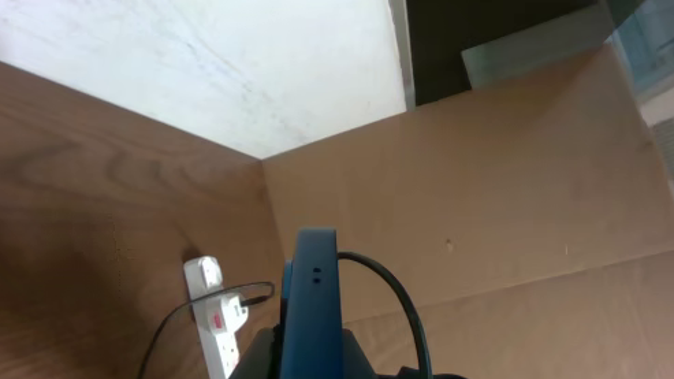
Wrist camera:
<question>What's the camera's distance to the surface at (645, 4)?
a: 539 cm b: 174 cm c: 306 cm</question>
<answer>c</answer>
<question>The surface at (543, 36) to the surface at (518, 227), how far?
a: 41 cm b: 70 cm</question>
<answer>a</answer>
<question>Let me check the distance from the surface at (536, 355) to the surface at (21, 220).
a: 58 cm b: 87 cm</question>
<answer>b</answer>
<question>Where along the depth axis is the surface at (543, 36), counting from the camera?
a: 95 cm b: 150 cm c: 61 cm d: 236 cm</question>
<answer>a</answer>
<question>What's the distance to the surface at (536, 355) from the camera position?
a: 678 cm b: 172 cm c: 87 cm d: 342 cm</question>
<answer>c</answer>
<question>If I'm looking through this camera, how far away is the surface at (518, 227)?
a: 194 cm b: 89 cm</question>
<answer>b</answer>
